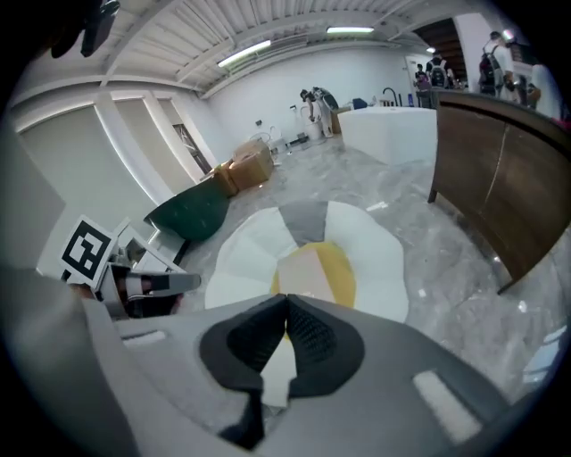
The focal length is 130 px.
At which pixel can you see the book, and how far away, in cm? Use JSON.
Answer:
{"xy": [302, 270], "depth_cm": 47.3}

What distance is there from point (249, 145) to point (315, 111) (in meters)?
1.97

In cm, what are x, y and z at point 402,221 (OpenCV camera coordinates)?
(74.3, -4.8, 70.5)

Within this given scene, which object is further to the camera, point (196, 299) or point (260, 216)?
point (196, 299)

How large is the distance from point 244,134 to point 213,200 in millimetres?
3061

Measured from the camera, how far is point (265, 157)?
2.16 metres

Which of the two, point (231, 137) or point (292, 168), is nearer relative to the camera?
point (292, 168)

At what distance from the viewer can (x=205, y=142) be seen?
245.1cm

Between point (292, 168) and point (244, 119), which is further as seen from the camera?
point (244, 119)

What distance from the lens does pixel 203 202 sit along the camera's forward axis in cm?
139.8

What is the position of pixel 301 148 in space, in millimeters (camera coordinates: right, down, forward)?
(356, -1924, 2934)

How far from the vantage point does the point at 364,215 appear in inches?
21.40

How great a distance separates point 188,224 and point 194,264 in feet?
1.46

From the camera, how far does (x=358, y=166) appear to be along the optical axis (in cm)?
137.7

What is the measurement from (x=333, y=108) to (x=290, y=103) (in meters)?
1.33

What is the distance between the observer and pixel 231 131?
332.1 cm

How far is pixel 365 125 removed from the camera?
124.6 centimetres

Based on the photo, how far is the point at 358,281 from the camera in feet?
1.30
